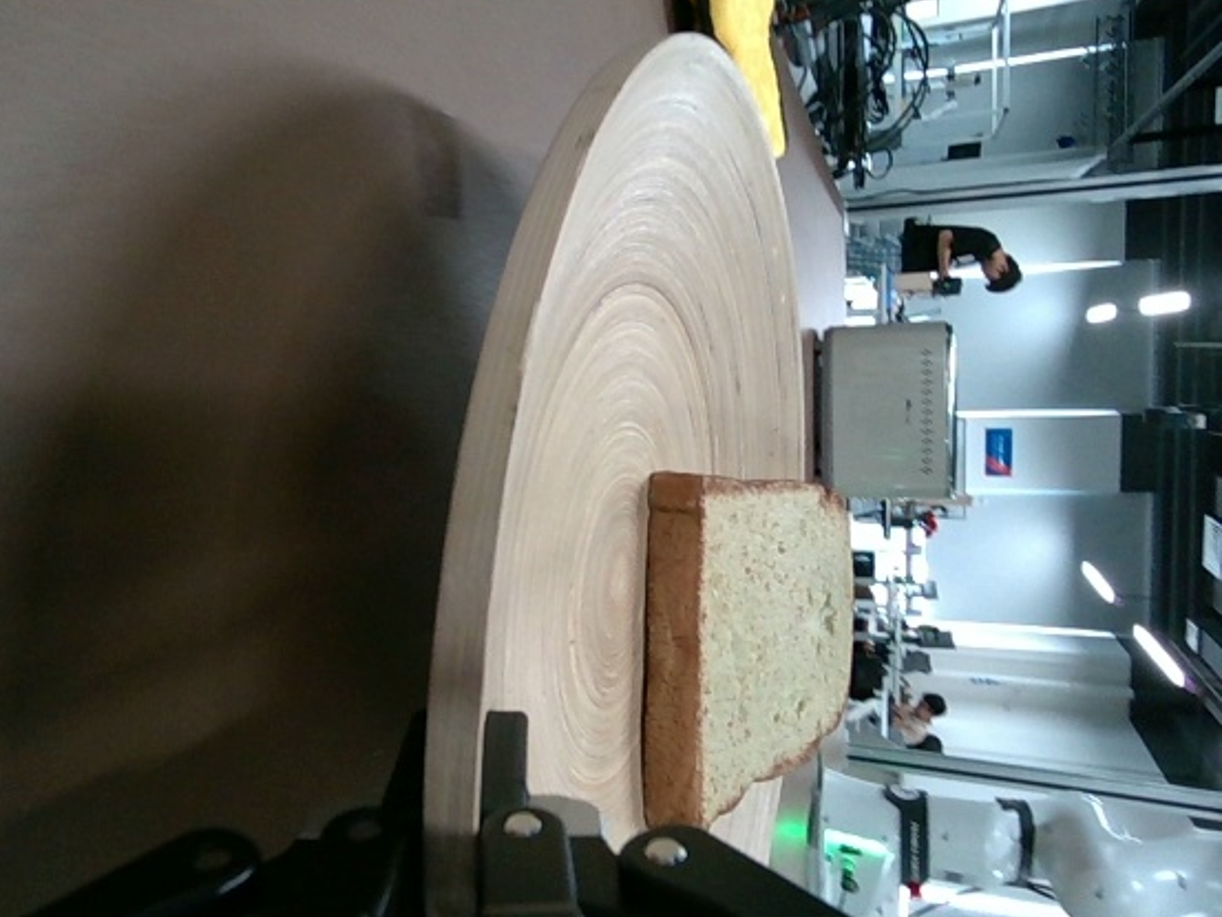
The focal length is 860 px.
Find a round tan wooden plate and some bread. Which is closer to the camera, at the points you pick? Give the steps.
Round tan wooden plate: pixel (639, 352), depth: about 24.2 cm
Bread: pixel (748, 560), depth: about 28.0 cm
Comparison: 24.2 < 28.0
Closer: round tan wooden plate
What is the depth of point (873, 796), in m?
1.188
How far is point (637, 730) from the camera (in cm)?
26.1
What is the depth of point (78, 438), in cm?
13.4
